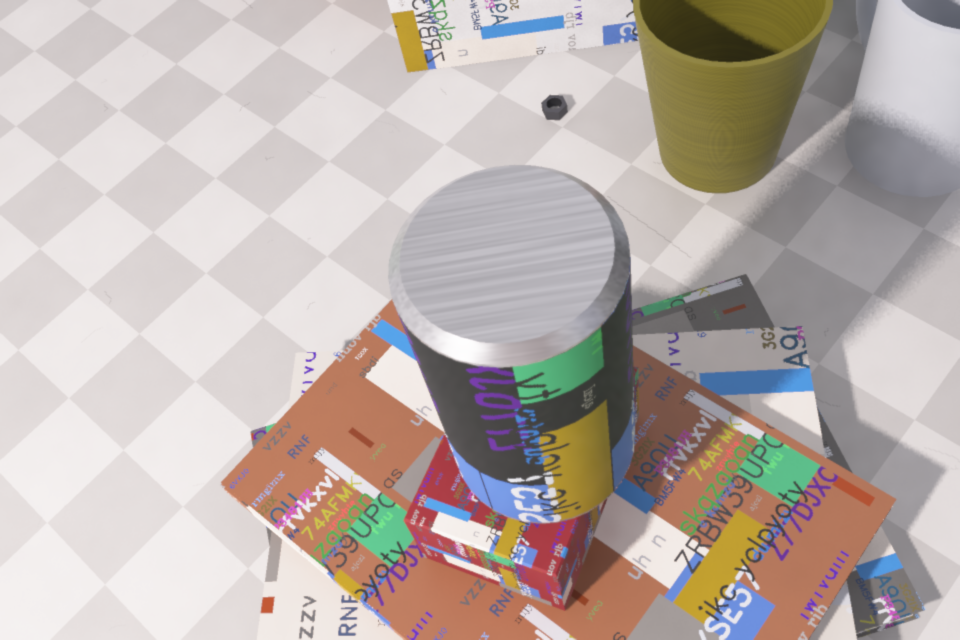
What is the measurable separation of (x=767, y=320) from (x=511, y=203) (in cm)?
22.5

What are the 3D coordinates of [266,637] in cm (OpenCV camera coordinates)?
(-8.6, 12.7, 40.2)

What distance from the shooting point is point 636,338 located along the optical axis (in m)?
0.451

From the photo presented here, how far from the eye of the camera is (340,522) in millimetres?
412

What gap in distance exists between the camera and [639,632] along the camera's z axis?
372 mm

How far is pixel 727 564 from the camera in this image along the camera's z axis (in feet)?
1.249

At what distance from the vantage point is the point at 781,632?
1.197 feet

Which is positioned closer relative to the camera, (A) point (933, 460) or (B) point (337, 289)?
(A) point (933, 460)

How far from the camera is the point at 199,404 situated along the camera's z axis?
49.6 cm

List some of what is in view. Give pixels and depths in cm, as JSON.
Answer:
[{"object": "nut", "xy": [552, 103], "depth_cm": 56.5}, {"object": "cup", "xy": [725, 102], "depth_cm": 44.9}]

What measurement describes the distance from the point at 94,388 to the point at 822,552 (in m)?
0.355

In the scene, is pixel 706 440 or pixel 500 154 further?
pixel 500 154

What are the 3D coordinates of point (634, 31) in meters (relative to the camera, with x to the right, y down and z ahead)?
(0.089, -0.166, 0.578)

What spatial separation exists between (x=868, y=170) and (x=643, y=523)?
0.761 ft

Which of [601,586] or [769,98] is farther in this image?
[769,98]

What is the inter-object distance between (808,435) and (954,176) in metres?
0.168

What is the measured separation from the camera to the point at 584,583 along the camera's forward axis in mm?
384

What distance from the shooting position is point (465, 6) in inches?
21.93
